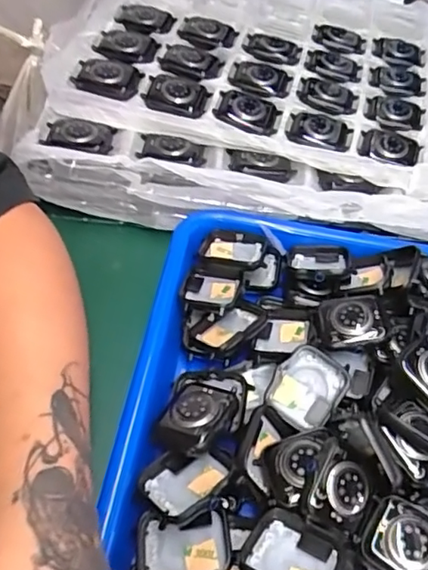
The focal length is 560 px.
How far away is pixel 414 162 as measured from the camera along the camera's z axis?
403mm

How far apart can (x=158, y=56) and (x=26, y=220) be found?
0.220 metres

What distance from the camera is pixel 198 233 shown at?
381 millimetres

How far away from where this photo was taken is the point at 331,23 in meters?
0.530

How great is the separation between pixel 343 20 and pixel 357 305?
33.1 cm

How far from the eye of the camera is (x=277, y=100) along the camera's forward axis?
1.430 feet

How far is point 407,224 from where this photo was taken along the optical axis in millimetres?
388

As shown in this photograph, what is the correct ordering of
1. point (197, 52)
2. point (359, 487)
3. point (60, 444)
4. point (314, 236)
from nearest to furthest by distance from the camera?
point (60, 444) → point (359, 487) → point (314, 236) → point (197, 52)

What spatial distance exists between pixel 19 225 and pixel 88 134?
13.4 centimetres

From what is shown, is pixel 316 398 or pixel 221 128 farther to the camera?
pixel 221 128

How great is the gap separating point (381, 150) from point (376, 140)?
1.2 cm

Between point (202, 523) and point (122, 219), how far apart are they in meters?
0.219

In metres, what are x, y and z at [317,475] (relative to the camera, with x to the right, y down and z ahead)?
(0.051, 0.093, 0.273)

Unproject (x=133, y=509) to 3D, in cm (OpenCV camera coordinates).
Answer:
(-3.8, 10.8, 27.9)

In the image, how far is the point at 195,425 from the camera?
0.295 m

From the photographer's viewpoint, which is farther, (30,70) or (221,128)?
(30,70)

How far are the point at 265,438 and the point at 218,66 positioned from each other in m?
0.304

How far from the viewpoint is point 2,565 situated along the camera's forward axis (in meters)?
0.178

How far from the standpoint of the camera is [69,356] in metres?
0.252

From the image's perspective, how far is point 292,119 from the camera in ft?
1.405

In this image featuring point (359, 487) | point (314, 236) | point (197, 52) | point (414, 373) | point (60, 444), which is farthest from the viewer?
point (197, 52)

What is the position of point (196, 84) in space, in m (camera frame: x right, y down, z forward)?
(-0.013, -0.156, 0.439)

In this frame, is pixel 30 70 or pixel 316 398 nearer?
pixel 316 398
